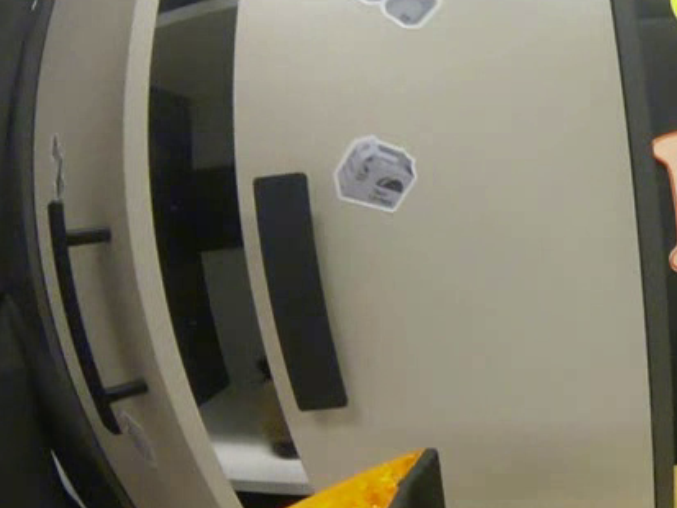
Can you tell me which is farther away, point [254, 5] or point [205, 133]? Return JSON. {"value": "point [205, 133]"}
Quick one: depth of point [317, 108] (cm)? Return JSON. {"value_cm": 27}
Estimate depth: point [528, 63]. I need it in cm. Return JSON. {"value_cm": 26}
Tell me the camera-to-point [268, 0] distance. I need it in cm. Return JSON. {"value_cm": 27}
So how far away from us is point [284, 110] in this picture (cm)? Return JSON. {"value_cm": 28}
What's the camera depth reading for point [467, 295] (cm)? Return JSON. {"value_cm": 28}
